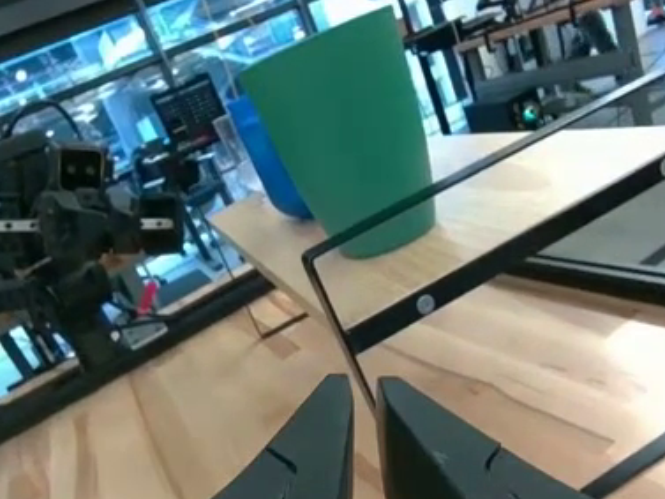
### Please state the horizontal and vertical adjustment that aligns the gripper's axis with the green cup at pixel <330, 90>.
left 0.007 m, then up 0.054 m

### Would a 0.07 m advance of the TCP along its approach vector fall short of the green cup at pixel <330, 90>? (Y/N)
Y

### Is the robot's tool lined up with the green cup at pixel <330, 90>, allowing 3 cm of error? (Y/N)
N

